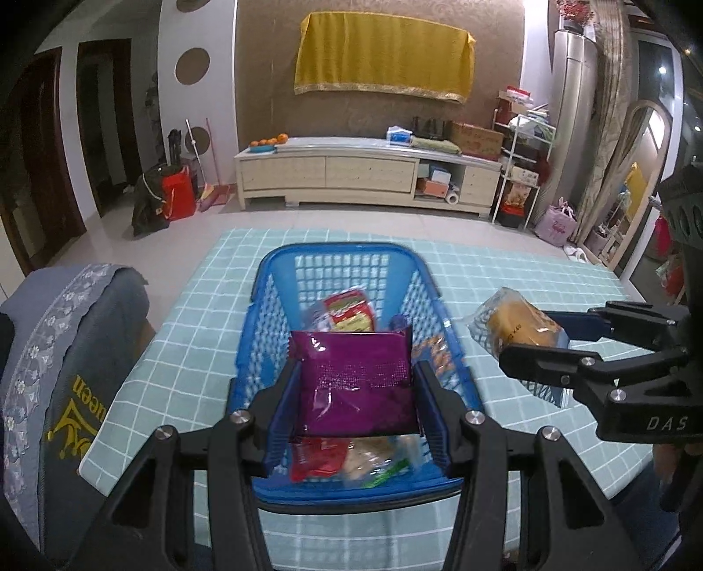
Tell which is farther away: the spot at (348, 388) or the spot at (277, 216). spot at (277, 216)
Tell me how far into the scene the glossy purple pouch seen at (356, 384) sits, measured from the camera. Report lengths in inches. Just the number. 4.1
Give me the depth of the spot at (391, 313). Report lengths in inches. Just the number. 13.5
For the spot at (292, 122) and the spot at (389, 247), which is farther from the camera? spot at (292, 122)
Tell me how far it is between the glossy purple pouch seen at (356, 384) and the spot at (391, 313). Report lengths in inches. Just the number. 9.5
Can you measure the spot at (454, 339) to the spot at (292, 122)? Report lengths in inches. Just the number. 71.9
